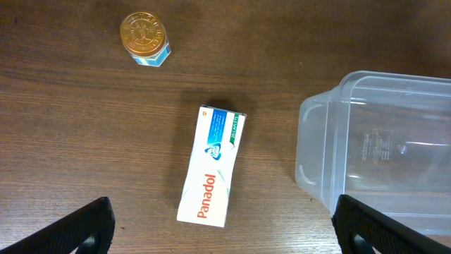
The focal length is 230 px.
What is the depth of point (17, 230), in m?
0.236
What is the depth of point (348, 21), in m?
0.293
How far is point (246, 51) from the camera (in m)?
0.272
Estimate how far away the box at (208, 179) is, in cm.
23.8
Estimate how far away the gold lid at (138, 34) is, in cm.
19.9
